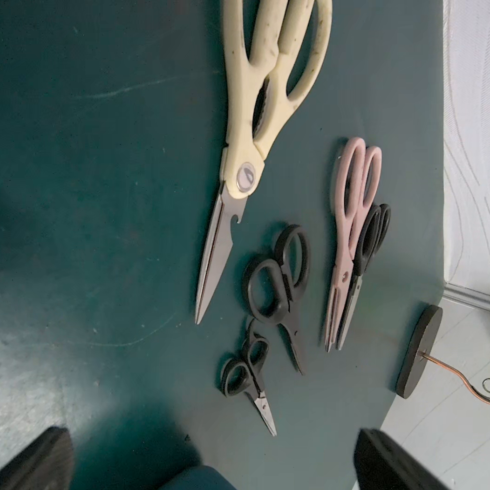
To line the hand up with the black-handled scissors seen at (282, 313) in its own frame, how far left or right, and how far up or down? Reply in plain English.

Go 0.053 m right and 0.051 m down.

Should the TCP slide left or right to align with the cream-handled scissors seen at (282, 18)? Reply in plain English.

The cream-handled scissors seen at (282, 18)? right.

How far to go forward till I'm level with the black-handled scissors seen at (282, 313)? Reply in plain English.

Something like 0.145 m.

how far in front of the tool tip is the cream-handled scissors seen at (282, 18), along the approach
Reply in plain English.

About 0.137 m along the axis.

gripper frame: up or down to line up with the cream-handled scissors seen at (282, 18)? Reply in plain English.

The gripper should go up.

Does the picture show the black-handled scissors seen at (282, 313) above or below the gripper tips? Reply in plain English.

The black-handled scissors seen at (282, 313) appears above the gripper tips in the picture.

